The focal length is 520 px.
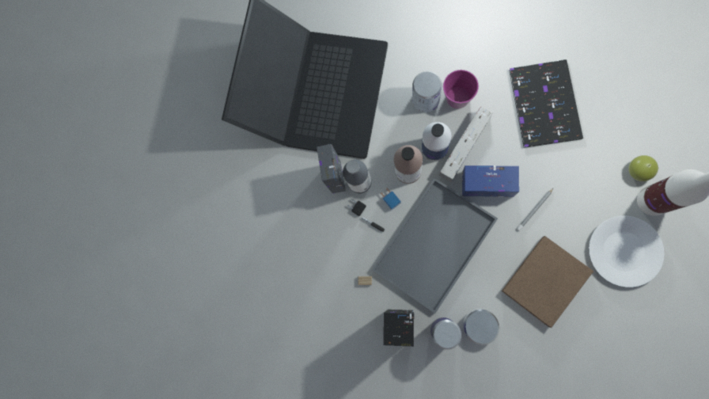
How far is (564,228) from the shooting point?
132.7cm

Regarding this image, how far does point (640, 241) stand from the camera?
4.258ft

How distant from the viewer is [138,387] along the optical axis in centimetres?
137.3

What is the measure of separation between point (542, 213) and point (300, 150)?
0.657 m

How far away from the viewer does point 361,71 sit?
1443 mm

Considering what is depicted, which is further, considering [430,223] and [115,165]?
[115,165]

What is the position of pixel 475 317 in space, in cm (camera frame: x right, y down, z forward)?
(29.6, 28.7, 128.0)

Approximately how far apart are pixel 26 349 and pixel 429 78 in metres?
1.294

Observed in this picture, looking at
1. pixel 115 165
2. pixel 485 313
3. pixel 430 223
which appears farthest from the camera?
pixel 115 165

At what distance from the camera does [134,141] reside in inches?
58.78

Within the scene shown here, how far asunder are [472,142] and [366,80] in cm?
33.5

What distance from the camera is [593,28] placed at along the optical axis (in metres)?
1.406

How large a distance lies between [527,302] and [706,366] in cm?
43.5

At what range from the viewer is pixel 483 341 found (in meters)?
1.268

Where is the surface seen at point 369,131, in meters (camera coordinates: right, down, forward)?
(0.039, -0.184, 1.412)

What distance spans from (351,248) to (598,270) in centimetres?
61.3

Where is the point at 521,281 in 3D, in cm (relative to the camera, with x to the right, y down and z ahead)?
(41.0, 20.1, 129.0)

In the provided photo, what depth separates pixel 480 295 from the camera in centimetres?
132.1

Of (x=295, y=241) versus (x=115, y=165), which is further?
(x=115, y=165)

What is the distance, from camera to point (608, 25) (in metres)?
1.403

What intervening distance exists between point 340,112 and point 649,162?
0.783 metres

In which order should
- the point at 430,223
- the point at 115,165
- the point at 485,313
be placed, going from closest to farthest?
the point at 485,313, the point at 430,223, the point at 115,165
